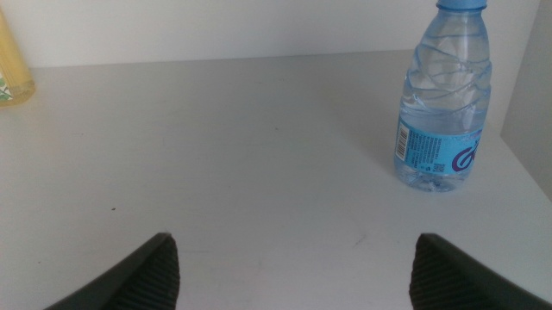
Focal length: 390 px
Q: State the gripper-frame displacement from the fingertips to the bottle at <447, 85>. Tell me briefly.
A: Estimate: 11.6 centimeters to the right, 1.9 centimeters up and 18.3 centimeters forward.
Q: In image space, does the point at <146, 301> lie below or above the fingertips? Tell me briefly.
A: The point at <146, 301> appears below the fingertips in the camera image.
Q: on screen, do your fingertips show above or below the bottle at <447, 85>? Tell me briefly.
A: The fingertips appear below the bottle at <447, 85> in the picture.
